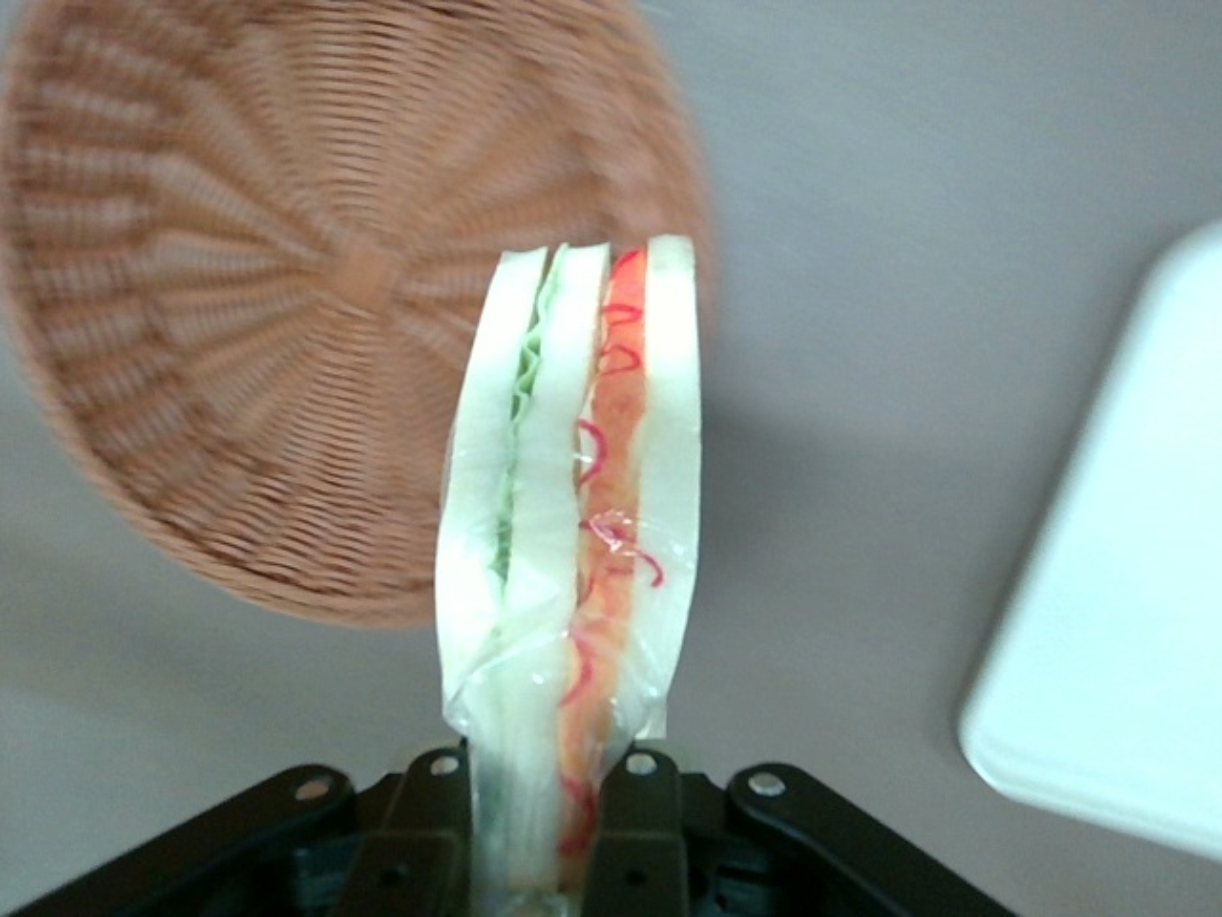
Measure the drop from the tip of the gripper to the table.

Approximately 191 millimetres

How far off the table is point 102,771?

Approximately 0 millimetres

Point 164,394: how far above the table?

Approximately 22 millimetres

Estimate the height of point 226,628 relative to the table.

Approximately 0 millimetres

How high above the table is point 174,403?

Approximately 21 millimetres

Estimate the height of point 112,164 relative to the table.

Approximately 28 millimetres

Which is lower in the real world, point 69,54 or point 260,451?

Point 260,451

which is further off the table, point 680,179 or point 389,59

Point 680,179

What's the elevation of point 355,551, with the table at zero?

Approximately 31 millimetres

